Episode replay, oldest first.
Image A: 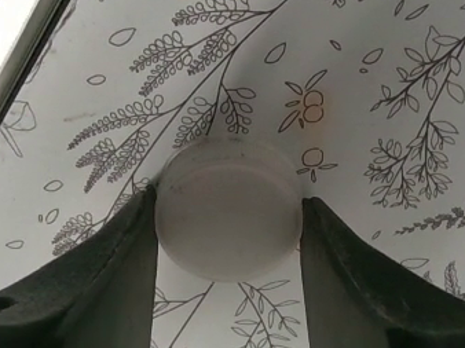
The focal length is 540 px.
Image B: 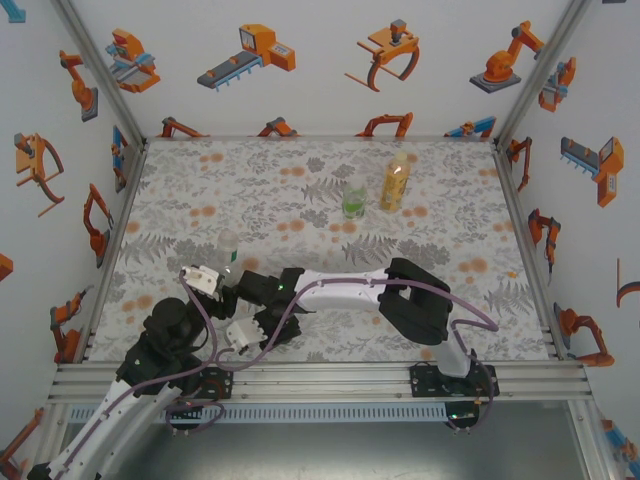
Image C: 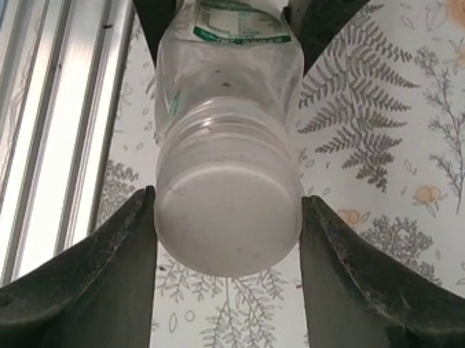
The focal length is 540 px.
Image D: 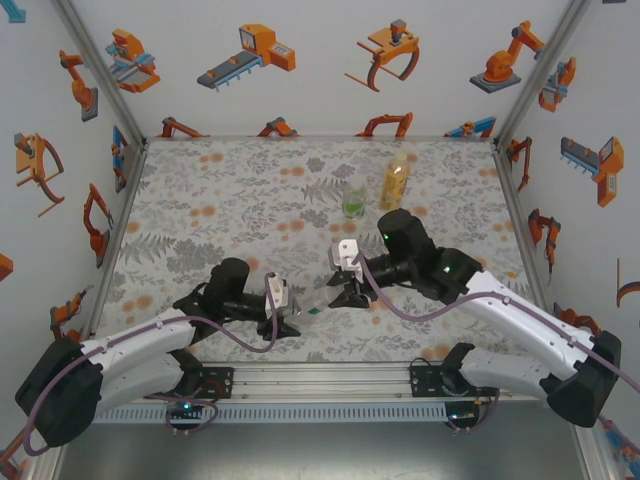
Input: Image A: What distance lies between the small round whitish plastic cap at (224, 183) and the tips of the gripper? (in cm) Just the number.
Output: 1.7
